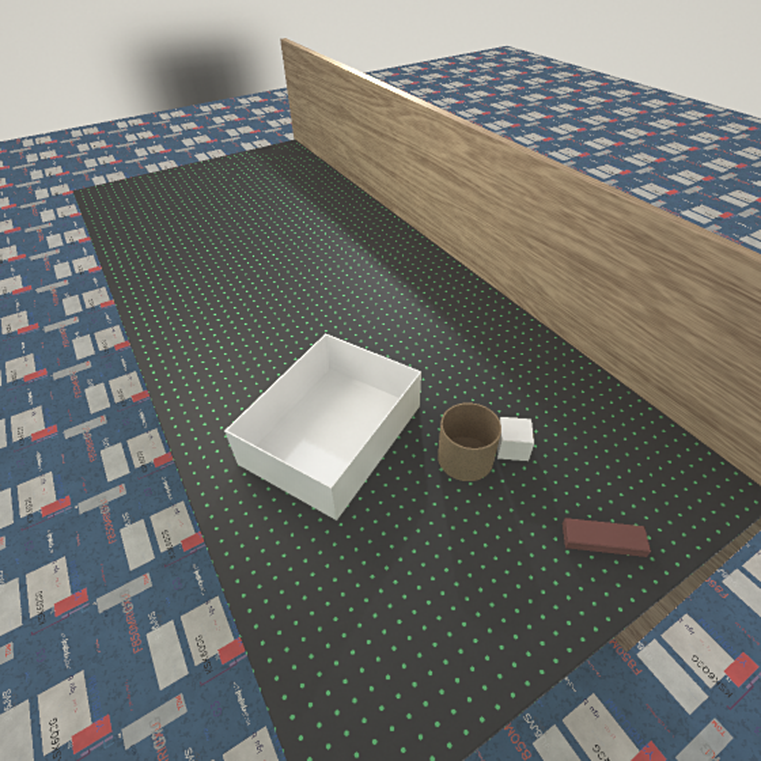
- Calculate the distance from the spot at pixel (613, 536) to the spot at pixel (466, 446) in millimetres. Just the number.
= 249
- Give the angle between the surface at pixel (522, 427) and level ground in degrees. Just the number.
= 0
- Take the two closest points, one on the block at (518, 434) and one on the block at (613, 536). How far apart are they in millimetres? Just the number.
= 114
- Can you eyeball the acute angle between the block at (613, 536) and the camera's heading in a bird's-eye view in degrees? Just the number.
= 81
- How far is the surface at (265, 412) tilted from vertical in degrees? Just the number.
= 0
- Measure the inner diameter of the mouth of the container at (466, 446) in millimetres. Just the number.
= 86
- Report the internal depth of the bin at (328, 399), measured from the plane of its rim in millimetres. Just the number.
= 86
